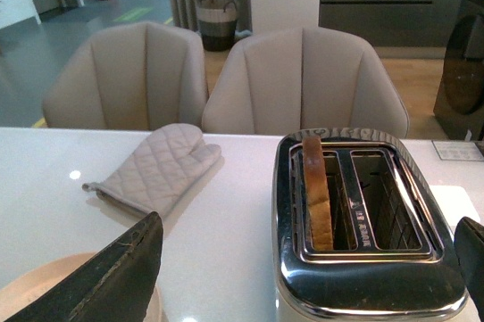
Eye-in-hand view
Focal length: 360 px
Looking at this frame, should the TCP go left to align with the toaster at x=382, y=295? no
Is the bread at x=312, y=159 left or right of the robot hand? right
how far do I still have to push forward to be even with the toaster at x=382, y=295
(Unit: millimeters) 89 millimeters
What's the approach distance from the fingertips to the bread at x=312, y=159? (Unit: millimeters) 196 millimeters
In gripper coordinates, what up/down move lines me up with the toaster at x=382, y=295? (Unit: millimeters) down: 147 millimeters
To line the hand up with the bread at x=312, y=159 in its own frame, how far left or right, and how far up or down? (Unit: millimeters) right: 22 millimeters, down: 99 millimeters
